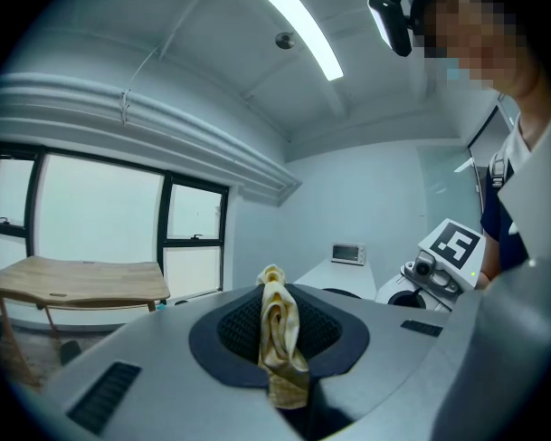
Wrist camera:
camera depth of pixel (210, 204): 2.07 meters
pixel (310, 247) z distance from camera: 2.43 meters
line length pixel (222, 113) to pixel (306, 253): 2.75 meters
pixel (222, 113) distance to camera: 1.70 meters
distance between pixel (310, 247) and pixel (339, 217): 0.74 meters
